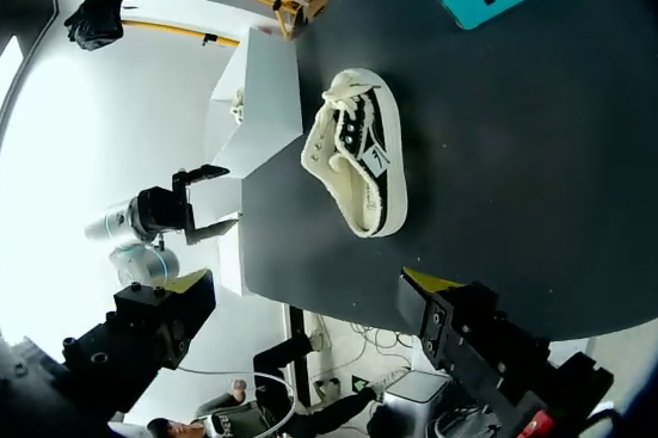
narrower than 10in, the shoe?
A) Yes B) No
A

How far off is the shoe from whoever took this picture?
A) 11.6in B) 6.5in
A

